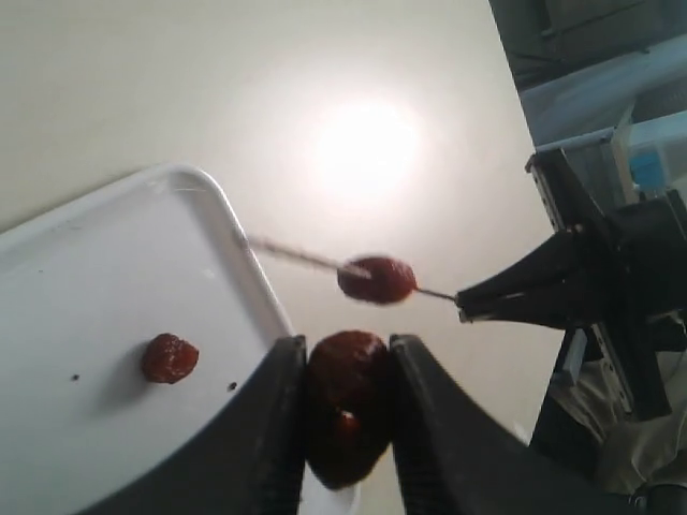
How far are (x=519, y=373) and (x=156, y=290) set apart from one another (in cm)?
50.4

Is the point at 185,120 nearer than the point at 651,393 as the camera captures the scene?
No

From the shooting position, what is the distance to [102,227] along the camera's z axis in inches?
10.12

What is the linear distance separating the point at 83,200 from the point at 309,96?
0.214m

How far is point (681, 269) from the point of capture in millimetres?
251

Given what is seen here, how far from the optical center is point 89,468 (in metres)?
0.233

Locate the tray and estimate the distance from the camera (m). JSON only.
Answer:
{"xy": [107, 278], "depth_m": 0.255}

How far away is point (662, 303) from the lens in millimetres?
254

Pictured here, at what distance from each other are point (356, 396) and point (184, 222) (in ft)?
0.712

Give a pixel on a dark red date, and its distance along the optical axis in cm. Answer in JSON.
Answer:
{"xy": [346, 403], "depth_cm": 9.9}

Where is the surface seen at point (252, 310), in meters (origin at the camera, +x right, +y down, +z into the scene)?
(-0.054, 0.047, 0.320)

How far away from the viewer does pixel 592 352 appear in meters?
1.415

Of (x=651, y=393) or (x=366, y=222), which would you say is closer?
(x=651, y=393)

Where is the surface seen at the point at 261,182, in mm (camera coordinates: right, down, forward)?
(-54, -34, 355)

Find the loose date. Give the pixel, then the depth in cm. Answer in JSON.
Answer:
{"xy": [171, 358], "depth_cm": 25.4}

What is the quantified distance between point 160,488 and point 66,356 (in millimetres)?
198

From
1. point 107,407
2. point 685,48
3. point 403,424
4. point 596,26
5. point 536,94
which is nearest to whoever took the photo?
point 403,424

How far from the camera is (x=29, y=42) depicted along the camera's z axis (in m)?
0.251

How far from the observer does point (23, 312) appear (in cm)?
22.4

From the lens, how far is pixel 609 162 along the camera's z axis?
1.736 metres
